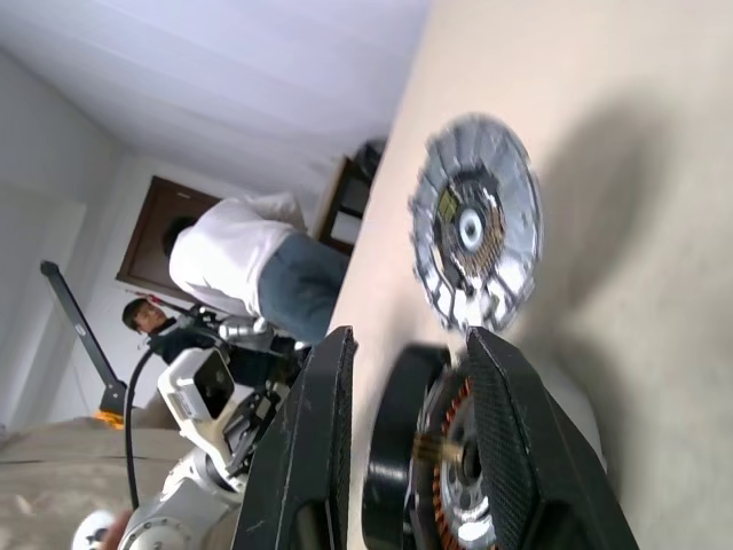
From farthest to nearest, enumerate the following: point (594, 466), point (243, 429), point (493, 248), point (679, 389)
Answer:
point (243, 429), point (493, 248), point (679, 389), point (594, 466)

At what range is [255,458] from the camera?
68 mm

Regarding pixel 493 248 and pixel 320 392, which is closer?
pixel 320 392

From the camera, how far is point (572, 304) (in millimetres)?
183

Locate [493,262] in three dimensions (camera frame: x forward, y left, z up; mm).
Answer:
(176, -53, 3)

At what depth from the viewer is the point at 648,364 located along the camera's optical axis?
0.137 metres

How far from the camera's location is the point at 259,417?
0.326m

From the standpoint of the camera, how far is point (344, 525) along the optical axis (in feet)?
0.223

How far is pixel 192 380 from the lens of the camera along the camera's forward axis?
302mm

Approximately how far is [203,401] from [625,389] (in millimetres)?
258

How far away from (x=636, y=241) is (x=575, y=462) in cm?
11.9

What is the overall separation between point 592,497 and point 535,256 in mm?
100

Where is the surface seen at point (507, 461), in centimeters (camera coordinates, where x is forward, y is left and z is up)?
(7.4, -2.5, -3.1)

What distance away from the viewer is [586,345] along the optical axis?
16.7 centimetres

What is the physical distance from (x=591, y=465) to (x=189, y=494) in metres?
0.363

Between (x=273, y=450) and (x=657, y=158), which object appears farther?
(x=657, y=158)

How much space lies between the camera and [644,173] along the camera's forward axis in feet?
0.530
